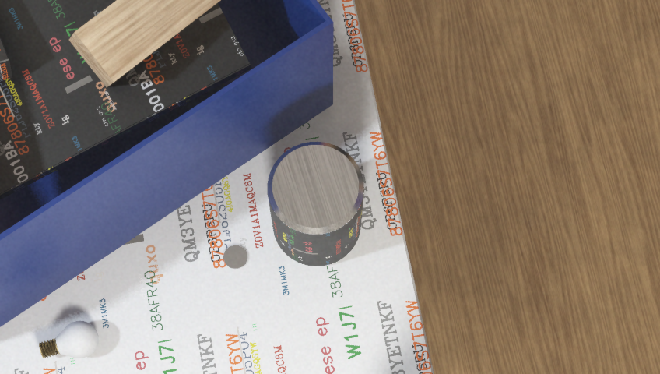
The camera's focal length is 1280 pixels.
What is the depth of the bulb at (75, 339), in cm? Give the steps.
Real span ≈ 4.0 cm
Endpoints: (50, 339), (98, 339)
Span in pixels = 98 - 50 = 48 px
Distance = focal length × real span / span in pixels = 1280 × 4.0 / 48 = 106.7 cm
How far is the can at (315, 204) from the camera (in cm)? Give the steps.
Real span ≈ 7.0 cm
Endpoints: (269, 204), (362, 204)
Span in pixels = 362 - 269 = 93 px
Distance = focal length × real span / span in pixels = 1280 × 7.0 / 93 = 96.3 cm
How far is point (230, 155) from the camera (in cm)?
105.4
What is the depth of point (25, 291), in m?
1.018
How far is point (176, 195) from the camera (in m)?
1.052
